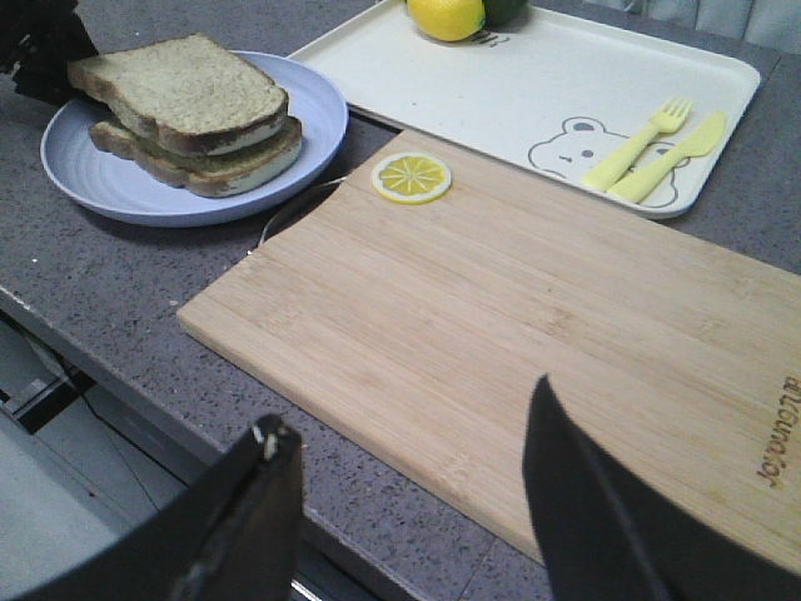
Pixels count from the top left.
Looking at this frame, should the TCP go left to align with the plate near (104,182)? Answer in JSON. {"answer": true}
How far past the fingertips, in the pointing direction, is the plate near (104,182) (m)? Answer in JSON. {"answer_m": 0.364}
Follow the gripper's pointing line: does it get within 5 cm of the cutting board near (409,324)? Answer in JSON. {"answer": false}
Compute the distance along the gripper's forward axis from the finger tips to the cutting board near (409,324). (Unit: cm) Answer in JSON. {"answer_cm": 22.4}
